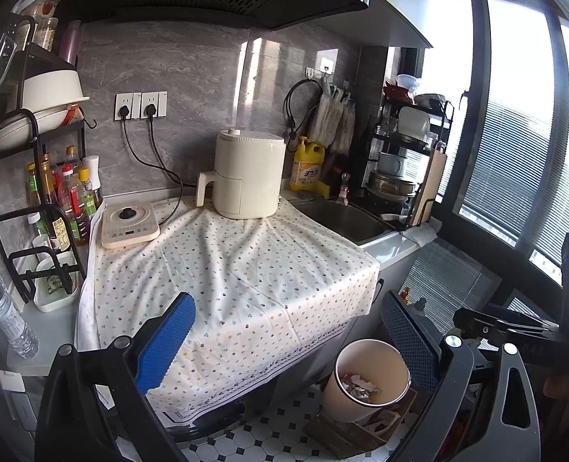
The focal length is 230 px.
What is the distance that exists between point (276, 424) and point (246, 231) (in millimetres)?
1009

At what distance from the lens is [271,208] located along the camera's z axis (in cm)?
76.7

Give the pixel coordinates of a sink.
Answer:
[341, 220]

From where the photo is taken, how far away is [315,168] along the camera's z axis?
1.013 metres

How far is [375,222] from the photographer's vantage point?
0.907 meters

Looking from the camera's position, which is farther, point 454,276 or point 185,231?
point 454,276

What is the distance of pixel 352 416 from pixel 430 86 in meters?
1.370

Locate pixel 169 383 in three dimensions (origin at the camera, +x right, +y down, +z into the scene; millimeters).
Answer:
(-210, 279, 322)

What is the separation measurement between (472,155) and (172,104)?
3.808ft

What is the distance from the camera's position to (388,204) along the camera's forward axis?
36.18 inches

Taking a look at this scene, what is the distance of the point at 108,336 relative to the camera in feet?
0.944

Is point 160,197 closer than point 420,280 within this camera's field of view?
Yes

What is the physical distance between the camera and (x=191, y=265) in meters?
0.505

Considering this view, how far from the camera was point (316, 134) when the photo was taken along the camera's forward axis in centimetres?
93.7

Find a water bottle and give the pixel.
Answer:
(2, 312)

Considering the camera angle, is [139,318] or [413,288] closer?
[139,318]

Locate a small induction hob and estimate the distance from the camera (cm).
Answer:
(129, 224), 55.7 cm

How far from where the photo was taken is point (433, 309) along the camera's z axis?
3.186 ft

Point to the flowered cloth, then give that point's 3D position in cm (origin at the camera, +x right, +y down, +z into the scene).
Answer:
(226, 281), at (-12.2, 10.8, 48.0)

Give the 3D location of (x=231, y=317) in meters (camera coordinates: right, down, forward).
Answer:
(-0.095, 0.156, 0.395)

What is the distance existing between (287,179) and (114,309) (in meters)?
0.870

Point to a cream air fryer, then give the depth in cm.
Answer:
[247,182], 66.7 cm

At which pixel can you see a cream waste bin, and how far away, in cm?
[363, 384], 67.9 cm
